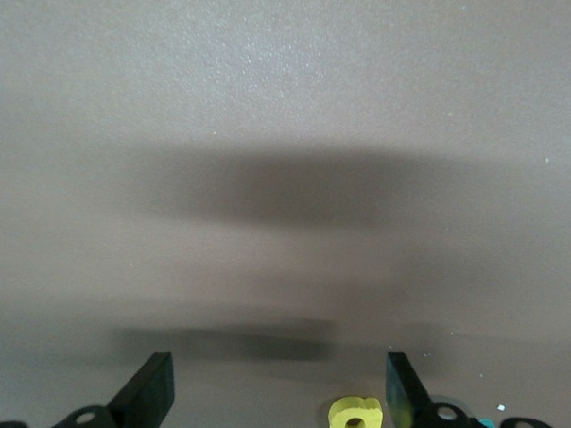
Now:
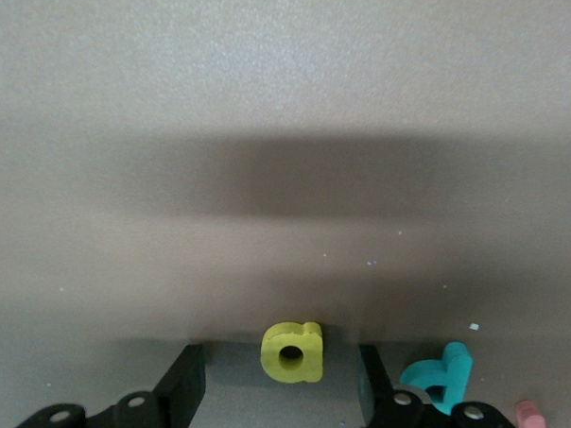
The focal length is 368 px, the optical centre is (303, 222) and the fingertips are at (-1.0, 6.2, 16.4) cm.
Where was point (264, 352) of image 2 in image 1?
[334, 422]
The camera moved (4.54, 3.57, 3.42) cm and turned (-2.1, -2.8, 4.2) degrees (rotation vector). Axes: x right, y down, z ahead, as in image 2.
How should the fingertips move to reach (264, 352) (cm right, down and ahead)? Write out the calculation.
Match in image 1: (334, 422)
Lens distortion: small
With the camera's turn undone = (334, 422) rotated by (2.1, 2.8, -4.2) degrees = (365, 403)
Shift in x = 365 - 264 = 101 px
Pixels from centre = 365 - 303 = 62 px
Depth = (focal length * move right - pixels from centre * move ahead) / shift = (368 * 4.54 - 62 * 3.42) / 101 = (1670.72 - 212.04) / 101 = 1458.68 / 101 = 14.4 cm
Right of the camera = (x - centre x) * depth / focal length = (264 - 303) * 14.4 / 368 = -1.5 cm
Down from the camera = (y - centre y) * depth / focal length = (352 - 222) * 14.4 / 368 = 5.1 cm
Offset = (right, down, depth) - fingertips = (-1.5, 5.1, 14.4) - (-1.0, 6.2, 16.4) = (-0.5, -1.1, -2.0) cm
Would the fingertips close on that exact spot? maybe
